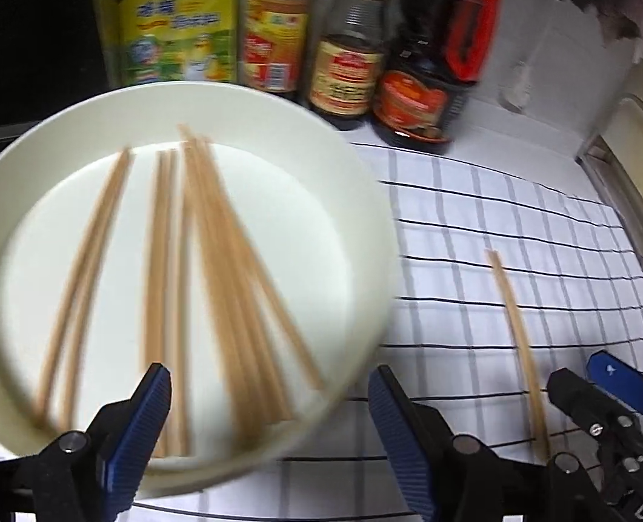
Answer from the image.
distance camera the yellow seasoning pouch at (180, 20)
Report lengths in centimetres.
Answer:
Its depth is about 31.3 centimetres.
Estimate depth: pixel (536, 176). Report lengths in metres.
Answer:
Around 0.434 metres.
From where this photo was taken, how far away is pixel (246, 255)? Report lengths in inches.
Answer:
Roughly 9.5 inches.
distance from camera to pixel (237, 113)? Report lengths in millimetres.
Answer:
It's roughly 277 millimetres from the lens.
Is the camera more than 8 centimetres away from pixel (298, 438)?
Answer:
yes
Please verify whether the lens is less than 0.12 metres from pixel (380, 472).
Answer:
no
